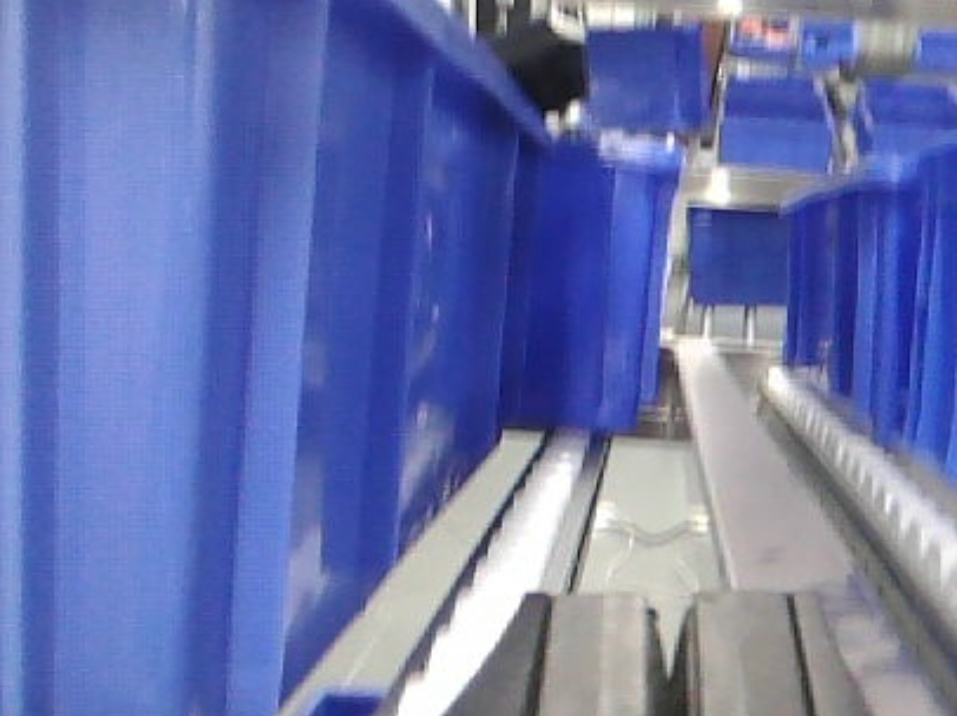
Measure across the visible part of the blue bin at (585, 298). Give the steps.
True span: about 17.0 cm
Endpoints: (572, 428), (603, 140)
Span in pixels = sqrt((603 - 572)^2 + (428 - 140)^2) = 290 px
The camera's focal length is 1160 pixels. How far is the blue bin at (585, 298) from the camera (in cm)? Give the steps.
Distance = focal length * true span / span in pixels = 1160 * 17.0 / 290 = 68.0 cm
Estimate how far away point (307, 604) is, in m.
0.255
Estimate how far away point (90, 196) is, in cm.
20.2
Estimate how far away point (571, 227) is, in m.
0.683
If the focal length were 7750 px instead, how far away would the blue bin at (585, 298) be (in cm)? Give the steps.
Distance = focal length * true span / span in pixels = 7750 * 17.0 / 290 = 454.3 cm
